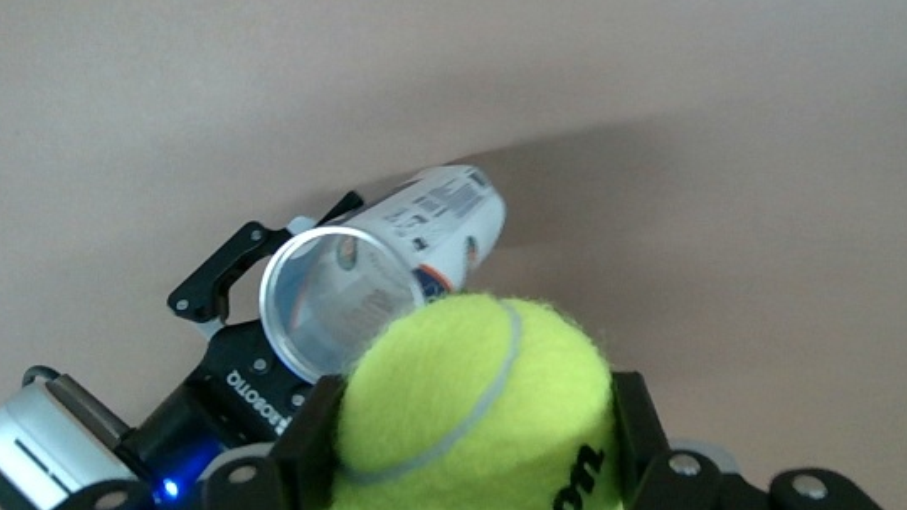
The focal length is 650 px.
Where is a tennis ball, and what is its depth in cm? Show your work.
Position in the image: (477, 446)
Edge pixels: (339, 429), (613, 429)
Apparent size = 613 - 339 = 274 px
True size ≈ 5.6 cm
Depth = focal length · true size / apparent size = 650 · 5.6 / 274 = 13.3 cm
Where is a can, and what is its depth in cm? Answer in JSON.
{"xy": [330, 324], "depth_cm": 31.5}
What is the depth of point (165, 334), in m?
0.545
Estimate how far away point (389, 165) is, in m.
0.482
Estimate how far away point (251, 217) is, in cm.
50.7
